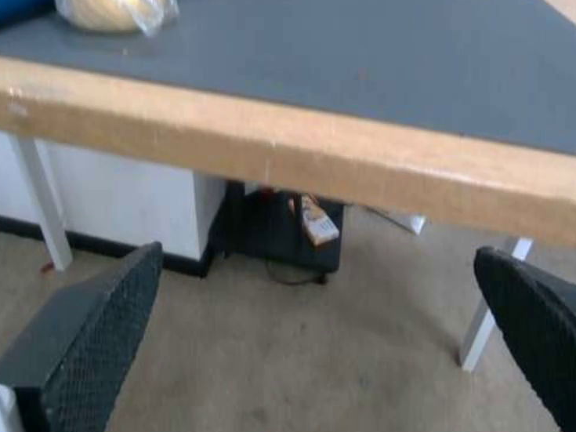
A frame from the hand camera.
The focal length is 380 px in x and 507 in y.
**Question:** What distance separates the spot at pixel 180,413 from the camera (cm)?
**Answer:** 88.8 cm.

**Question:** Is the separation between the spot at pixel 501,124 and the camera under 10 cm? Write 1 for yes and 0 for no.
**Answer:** 0

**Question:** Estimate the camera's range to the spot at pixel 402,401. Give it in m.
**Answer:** 0.955 m.

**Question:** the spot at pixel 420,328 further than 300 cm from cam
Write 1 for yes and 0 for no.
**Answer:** 0

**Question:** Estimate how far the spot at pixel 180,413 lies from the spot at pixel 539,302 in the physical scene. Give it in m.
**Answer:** 0.921 m.

